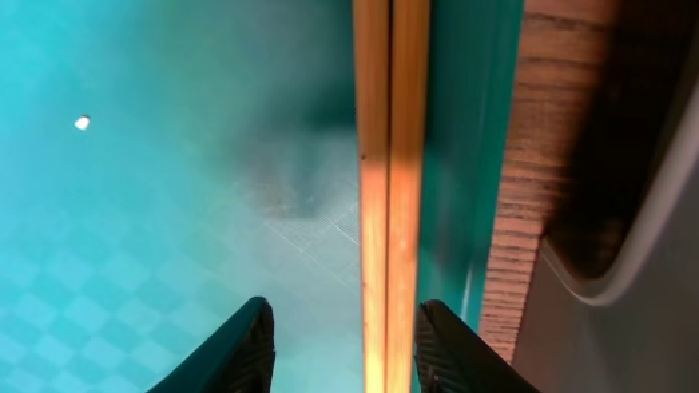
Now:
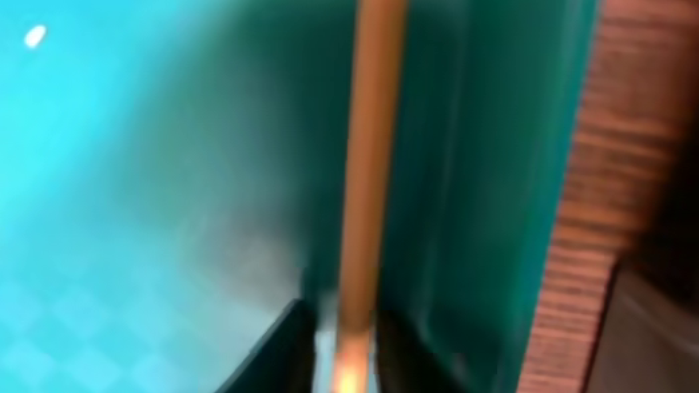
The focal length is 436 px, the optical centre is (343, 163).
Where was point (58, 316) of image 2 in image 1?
[120, 318]
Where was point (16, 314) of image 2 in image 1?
[88, 318]
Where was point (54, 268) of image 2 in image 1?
[113, 283]
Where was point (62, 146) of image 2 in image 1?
[109, 196]
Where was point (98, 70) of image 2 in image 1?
[132, 139]
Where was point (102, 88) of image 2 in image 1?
[136, 153]
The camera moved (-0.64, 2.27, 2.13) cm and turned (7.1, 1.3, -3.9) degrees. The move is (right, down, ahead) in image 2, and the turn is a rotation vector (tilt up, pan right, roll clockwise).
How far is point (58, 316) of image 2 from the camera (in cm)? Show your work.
Same point in image 1: (120, 318)
Lens distortion: small
Corrected for the turn = (120, 318) rotated by (-7.1, -1.3, 3.9) degrees = (83, 367)
Parallax in y = 367 - 316 = 51 px
Pixels from centre = 367 - 163 = 204 px
Depth = (focal length · move down - pixels from centre · move ahead) / parallax = (436 · 2.27 - 204 · 2.13) / 51 = (989.72 - 434.52) / 51 = 555.2 / 51 = 10.9 cm
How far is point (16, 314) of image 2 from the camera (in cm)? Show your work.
Same point in image 1: (88, 318)
Lens distortion: small
Corrected for the turn = (88, 318) rotated by (-7.1, -1.3, 3.9) degrees = (48, 365)
Parallax in y = 365 - 314 = 51 px
Pixels from centre = 365 - 163 = 202 px
Depth = (focal length · move down - pixels from centre · move ahead) / parallax = (436 · 2.27 - 202 · 2.13) / 51 = (989.72 - 430.26) / 51 = 559.46 / 51 = 11.0 cm
